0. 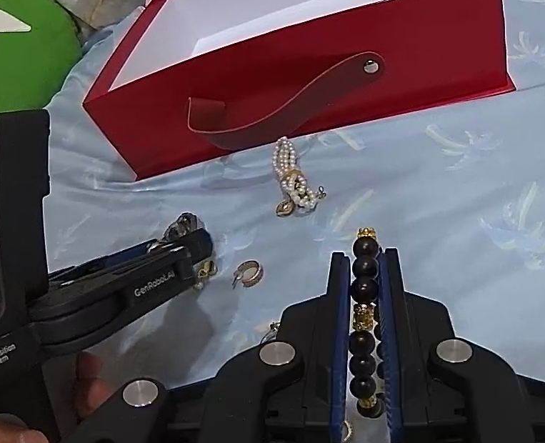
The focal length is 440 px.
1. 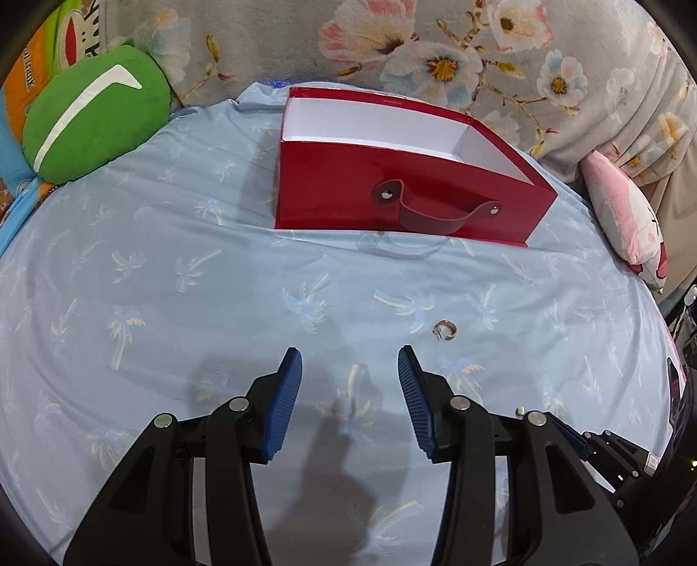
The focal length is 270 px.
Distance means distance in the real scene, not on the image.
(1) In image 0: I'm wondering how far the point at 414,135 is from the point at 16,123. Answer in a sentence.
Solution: I get 237 millimeters.
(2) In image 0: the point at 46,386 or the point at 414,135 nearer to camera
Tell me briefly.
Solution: The point at 46,386, it seems.
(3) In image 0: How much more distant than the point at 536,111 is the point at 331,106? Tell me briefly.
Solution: Just about 53 millimeters.
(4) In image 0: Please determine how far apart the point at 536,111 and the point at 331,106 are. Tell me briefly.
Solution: roughly 143 millimeters
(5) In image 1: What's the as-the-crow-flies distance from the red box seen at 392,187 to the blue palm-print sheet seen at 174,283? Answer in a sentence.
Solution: I'd say 204 millimeters.
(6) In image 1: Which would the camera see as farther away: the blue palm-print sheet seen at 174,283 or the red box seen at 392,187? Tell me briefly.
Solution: The red box, I'd say.
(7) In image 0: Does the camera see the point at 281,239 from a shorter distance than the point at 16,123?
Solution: No.
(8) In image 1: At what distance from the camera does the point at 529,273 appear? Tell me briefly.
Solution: Somewhere near 272 millimeters.
